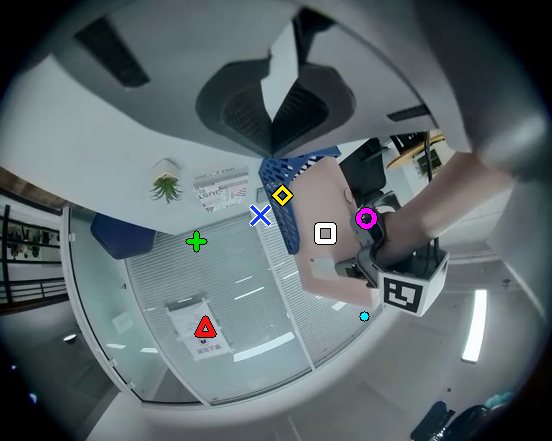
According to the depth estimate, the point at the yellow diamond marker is 351 mm from the camera.
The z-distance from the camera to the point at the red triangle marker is 693 mm.
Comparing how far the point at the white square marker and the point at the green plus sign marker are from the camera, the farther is the point at the green plus sign marker.
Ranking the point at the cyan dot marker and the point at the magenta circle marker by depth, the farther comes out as the point at the cyan dot marker.
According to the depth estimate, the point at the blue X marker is 961 mm from the camera.
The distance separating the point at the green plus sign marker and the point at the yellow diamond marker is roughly 749 mm.
